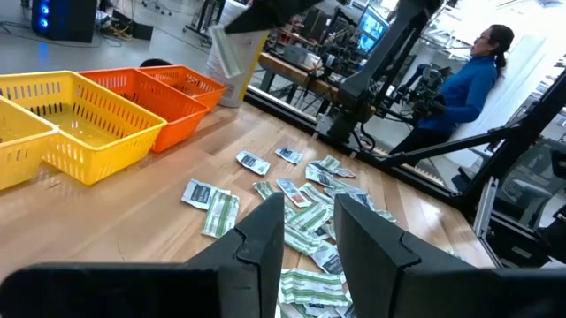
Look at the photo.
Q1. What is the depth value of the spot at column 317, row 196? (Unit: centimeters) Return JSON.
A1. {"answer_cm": 47.7}

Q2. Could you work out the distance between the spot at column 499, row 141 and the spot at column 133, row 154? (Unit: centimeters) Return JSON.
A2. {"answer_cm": 76.8}

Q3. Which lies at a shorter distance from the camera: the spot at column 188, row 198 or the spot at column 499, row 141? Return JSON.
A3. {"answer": "spot at column 188, row 198"}

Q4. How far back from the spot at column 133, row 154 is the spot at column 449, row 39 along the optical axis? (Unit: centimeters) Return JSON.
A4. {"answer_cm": 328.9}

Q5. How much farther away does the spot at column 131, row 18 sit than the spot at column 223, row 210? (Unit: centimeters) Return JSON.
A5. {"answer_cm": 358.8}

